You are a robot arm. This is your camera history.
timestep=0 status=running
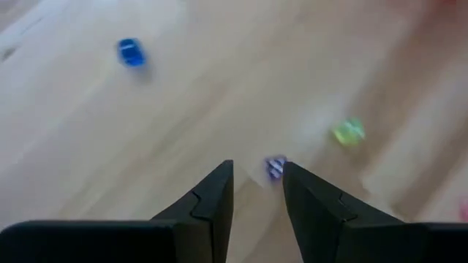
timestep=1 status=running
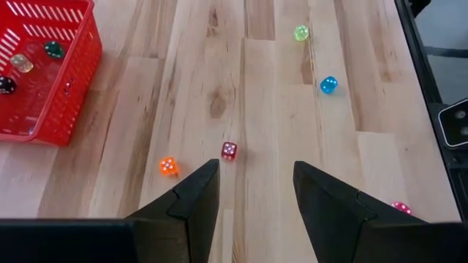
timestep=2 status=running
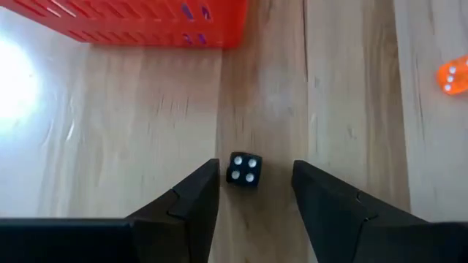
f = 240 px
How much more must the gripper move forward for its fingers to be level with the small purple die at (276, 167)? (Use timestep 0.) That'd be 5.0cm.
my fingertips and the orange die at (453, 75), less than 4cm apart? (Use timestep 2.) no
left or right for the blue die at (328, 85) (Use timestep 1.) It's right for the blue die at (328, 85).
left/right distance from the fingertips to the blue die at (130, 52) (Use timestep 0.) 8.6cm left, roughly.
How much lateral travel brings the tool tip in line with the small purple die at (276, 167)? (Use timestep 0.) 1.8cm right.
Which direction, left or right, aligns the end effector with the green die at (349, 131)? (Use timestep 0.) Right, that's it.
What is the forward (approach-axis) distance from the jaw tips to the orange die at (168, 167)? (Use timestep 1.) 10.3cm.
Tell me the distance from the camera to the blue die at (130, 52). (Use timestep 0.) 17.0cm.
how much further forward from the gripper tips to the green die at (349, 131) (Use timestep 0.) It's 6.5cm.
